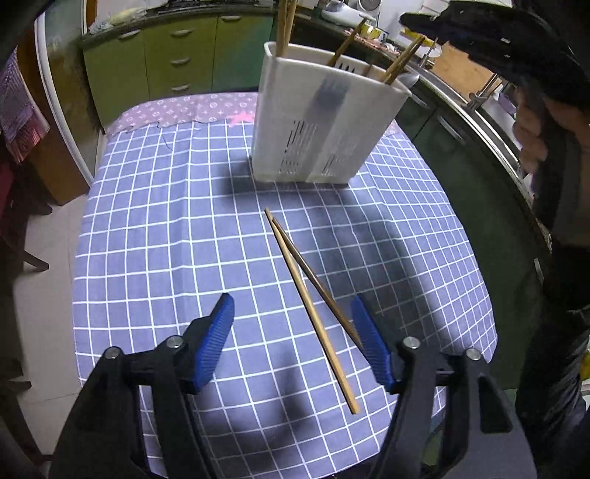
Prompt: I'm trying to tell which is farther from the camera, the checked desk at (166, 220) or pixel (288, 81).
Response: The checked desk at (166, 220)

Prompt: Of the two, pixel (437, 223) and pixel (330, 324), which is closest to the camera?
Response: Pixel (330, 324)

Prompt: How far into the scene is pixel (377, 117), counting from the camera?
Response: 0.196 m

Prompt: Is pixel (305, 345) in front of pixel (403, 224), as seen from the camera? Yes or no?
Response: Yes

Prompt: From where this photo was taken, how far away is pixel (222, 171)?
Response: 0.266 m

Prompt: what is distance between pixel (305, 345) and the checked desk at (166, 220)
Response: 0.194 m

